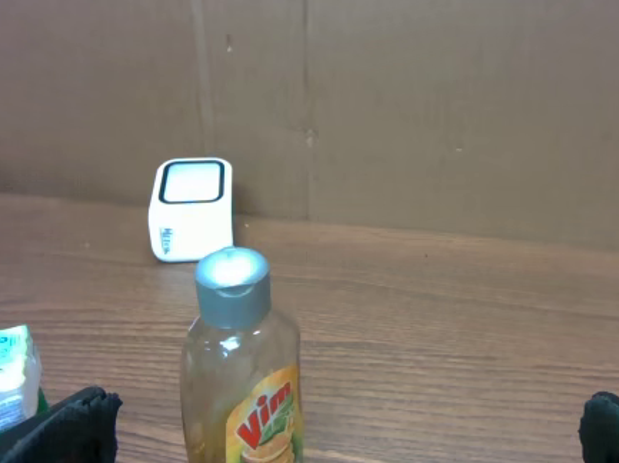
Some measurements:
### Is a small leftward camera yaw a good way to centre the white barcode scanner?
yes

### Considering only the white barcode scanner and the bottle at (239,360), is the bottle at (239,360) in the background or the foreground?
the foreground

